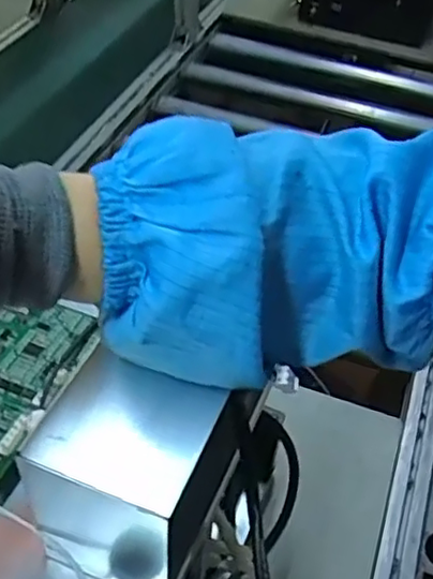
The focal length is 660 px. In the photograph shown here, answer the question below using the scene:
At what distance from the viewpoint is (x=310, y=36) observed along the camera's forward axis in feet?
4.749

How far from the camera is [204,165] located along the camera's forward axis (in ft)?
0.868

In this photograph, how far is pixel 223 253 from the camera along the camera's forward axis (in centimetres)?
25.5

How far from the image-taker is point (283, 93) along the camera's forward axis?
1.321m

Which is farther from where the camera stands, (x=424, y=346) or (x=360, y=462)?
(x=360, y=462)

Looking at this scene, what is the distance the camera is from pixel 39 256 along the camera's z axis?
0.259m

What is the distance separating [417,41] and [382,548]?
4.016 ft

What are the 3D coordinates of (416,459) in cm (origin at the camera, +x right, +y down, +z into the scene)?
(23.8, 20.1, 76.7)

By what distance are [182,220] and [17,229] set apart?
0.062 metres

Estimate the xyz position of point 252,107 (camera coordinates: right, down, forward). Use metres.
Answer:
(0.075, -0.375, 1.342)

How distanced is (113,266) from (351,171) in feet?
0.393

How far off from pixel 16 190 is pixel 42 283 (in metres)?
0.039

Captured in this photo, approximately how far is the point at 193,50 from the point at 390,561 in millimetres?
1066

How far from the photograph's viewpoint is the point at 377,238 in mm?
277

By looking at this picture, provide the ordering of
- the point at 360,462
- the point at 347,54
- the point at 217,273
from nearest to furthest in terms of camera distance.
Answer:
the point at 217,273 < the point at 360,462 < the point at 347,54

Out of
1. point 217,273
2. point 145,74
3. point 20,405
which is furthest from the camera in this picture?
point 145,74

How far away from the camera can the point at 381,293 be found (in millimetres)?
287

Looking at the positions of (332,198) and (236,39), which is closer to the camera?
(332,198)

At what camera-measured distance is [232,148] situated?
274mm

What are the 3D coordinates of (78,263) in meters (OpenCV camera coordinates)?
(-0.055, -0.011, 0.270)

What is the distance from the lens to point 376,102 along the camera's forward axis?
1292 mm

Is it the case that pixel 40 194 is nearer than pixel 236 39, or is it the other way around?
pixel 40 194
